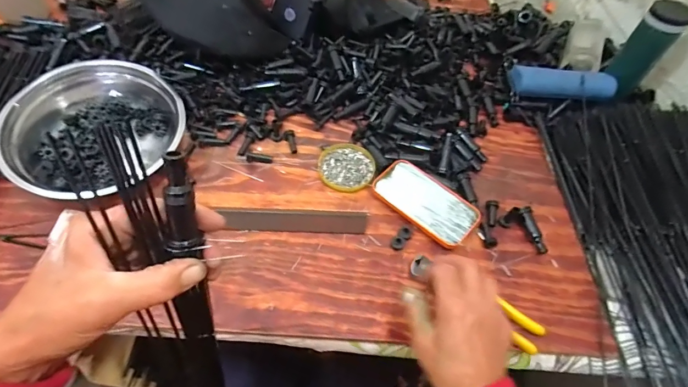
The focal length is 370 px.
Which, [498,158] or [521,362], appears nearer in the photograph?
[521,362]

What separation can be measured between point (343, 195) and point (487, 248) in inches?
8.29

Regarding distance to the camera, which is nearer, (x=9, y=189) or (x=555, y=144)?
(x=9, y=189)

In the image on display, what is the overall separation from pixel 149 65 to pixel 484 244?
623mm

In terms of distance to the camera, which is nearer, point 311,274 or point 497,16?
point 311,274

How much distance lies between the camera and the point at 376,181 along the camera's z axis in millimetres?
545

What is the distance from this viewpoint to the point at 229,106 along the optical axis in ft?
2.013

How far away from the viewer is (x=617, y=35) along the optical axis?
0.799 metres

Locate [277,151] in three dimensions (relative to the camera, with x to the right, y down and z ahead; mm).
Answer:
(-104, -65, 582)

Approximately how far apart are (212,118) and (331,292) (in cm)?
33.8

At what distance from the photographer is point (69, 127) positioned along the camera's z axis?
1.746ft

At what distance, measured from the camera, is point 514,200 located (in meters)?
0.557

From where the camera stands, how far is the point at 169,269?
232mm

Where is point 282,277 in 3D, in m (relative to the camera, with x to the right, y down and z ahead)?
(-0.076, 0.104, 0.462)

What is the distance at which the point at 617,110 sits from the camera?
2.001ft

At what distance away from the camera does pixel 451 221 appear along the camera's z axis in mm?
509

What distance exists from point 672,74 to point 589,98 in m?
0.170

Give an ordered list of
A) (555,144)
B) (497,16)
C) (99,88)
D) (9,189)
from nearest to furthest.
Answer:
(9,189) < (99,88) < (555,144) < (497,16)

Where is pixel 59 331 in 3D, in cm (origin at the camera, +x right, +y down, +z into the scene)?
(-16.2, 7.9, 21.1)

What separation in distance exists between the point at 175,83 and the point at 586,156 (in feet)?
2.215

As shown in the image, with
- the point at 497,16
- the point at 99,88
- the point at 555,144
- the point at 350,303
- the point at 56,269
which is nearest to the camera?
the point at 56,269

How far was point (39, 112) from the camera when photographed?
51.6cm

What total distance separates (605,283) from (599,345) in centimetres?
9.8
